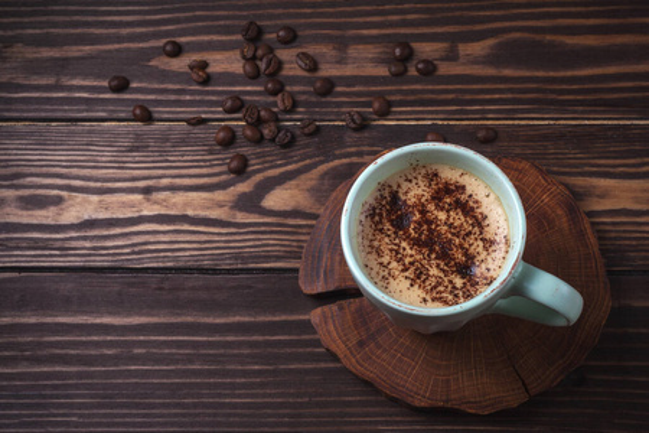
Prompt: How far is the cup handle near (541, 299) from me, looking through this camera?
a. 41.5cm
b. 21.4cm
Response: a

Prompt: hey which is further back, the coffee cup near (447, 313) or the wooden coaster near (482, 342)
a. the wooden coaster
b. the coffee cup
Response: a

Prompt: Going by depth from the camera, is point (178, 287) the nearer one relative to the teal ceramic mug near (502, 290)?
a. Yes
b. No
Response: b

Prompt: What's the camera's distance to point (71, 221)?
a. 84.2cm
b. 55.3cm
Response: b

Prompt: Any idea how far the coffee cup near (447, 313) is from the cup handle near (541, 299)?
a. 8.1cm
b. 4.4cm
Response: b

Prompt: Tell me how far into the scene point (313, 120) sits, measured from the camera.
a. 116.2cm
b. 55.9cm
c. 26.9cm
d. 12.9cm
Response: b

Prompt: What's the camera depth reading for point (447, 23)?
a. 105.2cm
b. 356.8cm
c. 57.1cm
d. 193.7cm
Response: c

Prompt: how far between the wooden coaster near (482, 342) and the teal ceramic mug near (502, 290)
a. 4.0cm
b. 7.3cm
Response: b

